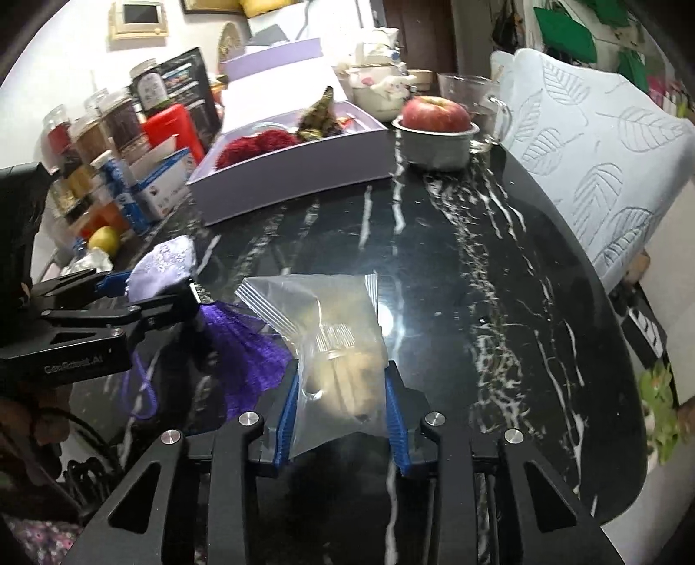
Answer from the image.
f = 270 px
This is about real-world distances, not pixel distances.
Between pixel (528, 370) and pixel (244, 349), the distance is 17.8 centimetres.
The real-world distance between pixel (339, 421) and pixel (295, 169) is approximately 23.9 centimetres.
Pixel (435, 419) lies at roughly 7.5 centimetres from the camera.
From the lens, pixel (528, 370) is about 12.4 centimetres away.
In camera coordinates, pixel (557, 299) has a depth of 14.7 centimetres.
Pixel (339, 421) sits 10.5 centimetres from the camera.
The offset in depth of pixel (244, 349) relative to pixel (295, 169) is -8.6 centimetres.
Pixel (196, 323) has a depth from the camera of 18.6 centimetres.
